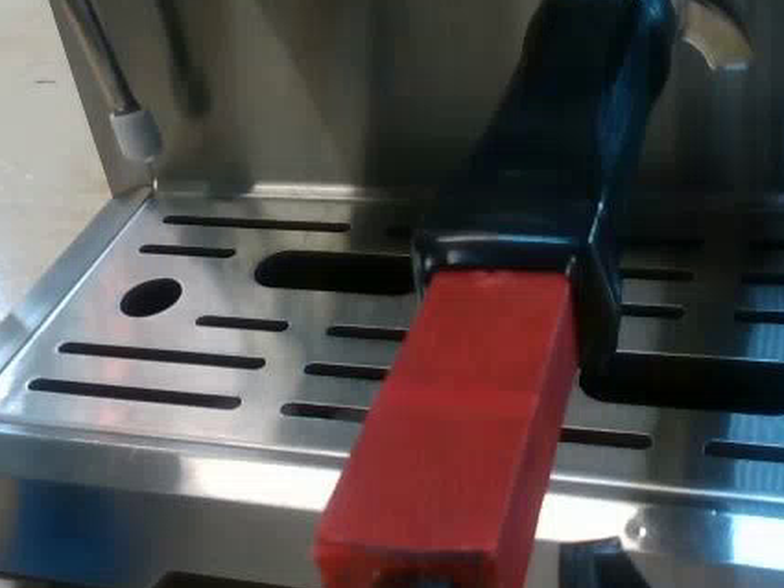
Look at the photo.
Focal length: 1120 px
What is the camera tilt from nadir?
54 degrees.
